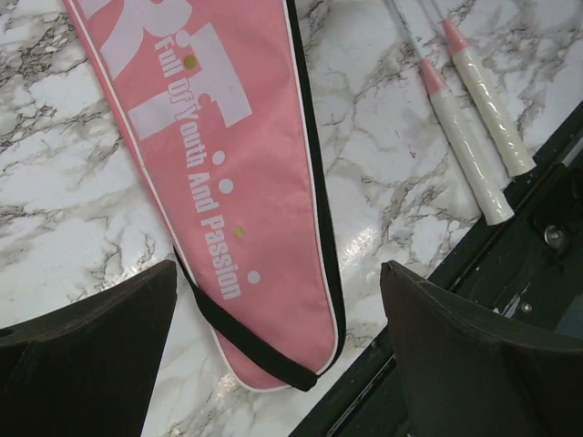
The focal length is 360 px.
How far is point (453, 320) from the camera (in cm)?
8.4
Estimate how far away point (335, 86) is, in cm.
38.7
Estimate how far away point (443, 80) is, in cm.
40.8
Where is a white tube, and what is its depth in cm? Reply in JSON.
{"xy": [495, 207], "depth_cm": 39.6}
